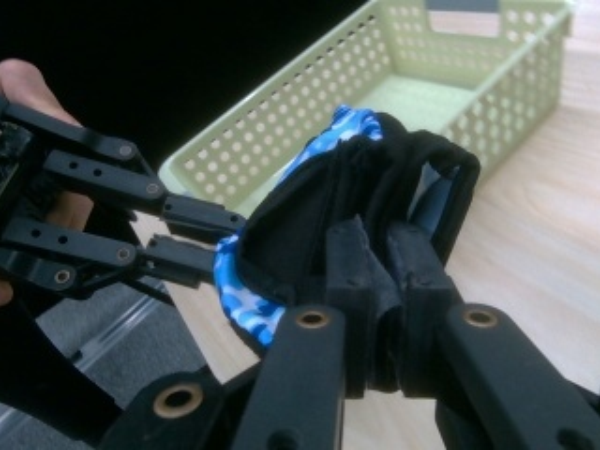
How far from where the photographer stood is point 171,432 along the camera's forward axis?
5.0cm

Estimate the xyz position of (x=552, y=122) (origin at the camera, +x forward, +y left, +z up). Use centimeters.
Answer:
(31.3, -20.4, 8.3)

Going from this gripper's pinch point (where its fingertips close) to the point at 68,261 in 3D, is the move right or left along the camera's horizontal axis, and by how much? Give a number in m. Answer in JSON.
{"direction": "left", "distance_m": 0.110}

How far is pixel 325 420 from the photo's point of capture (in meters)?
0.047

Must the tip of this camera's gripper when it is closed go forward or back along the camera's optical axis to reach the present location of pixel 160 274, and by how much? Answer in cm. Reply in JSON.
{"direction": "forward", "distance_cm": 6.7}

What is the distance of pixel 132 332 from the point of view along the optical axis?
1.434 meters

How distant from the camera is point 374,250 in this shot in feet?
0.299

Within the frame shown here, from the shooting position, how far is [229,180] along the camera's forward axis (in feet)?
1.352

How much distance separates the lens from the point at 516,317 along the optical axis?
0.758 ft

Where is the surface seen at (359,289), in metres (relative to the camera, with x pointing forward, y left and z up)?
(0.070, -0.010, -0.011)

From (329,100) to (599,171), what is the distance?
0.261m

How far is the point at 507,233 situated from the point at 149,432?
0.272m

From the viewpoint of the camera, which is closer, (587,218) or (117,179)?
(117,179)

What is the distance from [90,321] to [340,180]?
5.638 ft

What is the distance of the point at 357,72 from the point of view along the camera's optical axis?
1.430 ft

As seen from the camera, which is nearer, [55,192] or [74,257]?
[74,257]

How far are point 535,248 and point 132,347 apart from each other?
1392 mm

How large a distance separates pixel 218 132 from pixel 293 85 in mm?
88

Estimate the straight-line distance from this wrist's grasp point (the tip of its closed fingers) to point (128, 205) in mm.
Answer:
129

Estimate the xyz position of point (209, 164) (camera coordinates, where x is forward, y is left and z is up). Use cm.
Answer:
(39.6, 8.6, 5.8)

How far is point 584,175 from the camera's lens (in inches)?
10.64

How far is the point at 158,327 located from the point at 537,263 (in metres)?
1.339

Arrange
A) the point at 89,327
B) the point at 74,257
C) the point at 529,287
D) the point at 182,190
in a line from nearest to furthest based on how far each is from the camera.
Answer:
the point at 74,257
the point at 529,287
the point at 182,190
the point at 89,327

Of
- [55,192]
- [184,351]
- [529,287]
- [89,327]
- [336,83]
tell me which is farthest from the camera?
[89,327]

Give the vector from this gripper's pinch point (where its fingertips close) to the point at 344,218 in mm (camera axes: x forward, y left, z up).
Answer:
(-18, 8, 8)

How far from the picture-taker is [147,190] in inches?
7.32

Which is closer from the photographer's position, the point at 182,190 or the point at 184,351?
the point at 182,190
